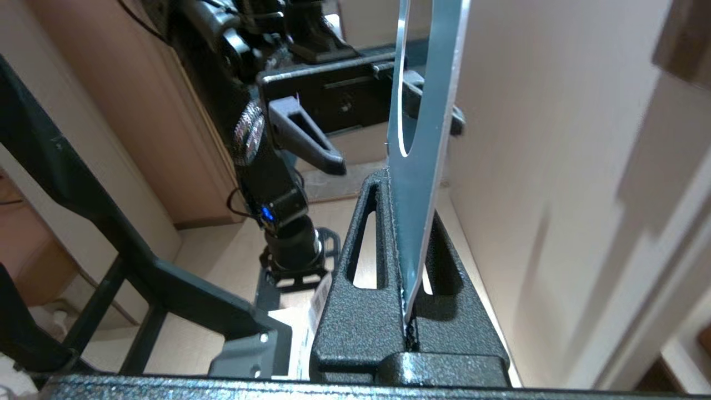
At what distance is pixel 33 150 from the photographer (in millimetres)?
183

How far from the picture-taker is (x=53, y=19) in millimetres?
1238

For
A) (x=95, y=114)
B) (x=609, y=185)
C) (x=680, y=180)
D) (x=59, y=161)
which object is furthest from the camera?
(x=95, y=114)

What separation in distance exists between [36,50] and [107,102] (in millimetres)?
257

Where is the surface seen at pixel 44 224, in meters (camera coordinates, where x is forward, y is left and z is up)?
(1.134, 0.990, -0.072)

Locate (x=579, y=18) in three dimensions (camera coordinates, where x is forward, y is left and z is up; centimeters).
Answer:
(43.3, -27.6, 22.5)

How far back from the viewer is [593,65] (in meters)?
0.421

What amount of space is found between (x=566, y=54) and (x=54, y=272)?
147.4cm

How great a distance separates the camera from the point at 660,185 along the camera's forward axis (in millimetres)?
348

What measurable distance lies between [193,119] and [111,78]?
1.039ft

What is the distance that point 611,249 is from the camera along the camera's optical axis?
44.1cm

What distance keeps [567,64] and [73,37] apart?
5.178ft

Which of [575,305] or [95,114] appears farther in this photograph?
[95,114]

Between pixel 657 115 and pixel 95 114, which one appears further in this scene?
pixel 95 114

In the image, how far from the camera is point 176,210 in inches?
71.20

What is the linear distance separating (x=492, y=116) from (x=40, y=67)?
146.4 centimetres

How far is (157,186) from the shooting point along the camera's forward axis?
65.91 inches

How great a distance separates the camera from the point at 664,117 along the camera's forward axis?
1.086 ft

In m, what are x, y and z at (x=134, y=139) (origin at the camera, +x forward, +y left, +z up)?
(1.511, 0.937, 0.267)

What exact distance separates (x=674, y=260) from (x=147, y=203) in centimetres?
176.1

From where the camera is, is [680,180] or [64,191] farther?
[680,180]

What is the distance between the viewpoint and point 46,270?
3.653 feet

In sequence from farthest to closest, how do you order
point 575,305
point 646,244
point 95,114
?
point 95,114 → point 575,305 → point 646,244
